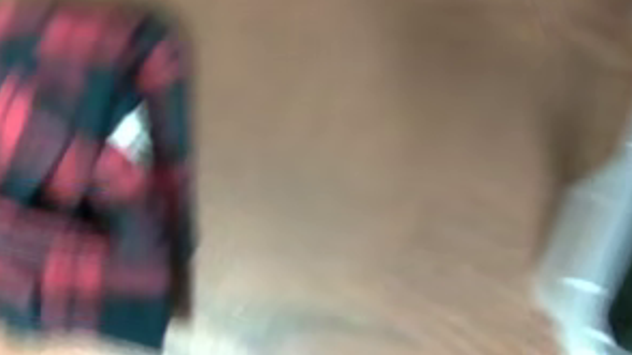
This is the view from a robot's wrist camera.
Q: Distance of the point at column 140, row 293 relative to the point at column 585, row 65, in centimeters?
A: 27.5 centimeters
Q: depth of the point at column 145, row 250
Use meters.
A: 0.358 meters
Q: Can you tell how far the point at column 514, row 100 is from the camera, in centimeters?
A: 40.4 centimeters
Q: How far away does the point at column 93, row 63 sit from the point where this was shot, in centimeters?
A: 36.0 centimeters
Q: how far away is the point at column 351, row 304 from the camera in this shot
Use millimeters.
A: 400 millimeters
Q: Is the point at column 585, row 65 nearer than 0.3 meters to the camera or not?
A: No
